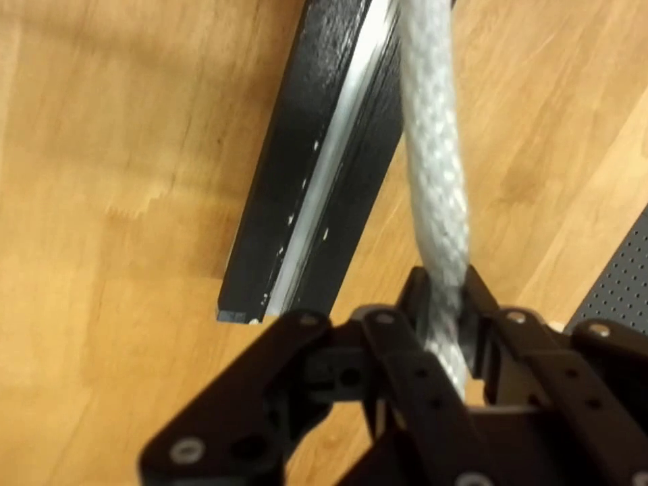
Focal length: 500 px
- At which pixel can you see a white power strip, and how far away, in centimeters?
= can't see any white power strip
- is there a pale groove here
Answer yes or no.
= yes
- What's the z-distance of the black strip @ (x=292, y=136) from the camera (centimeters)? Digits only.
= 24.9
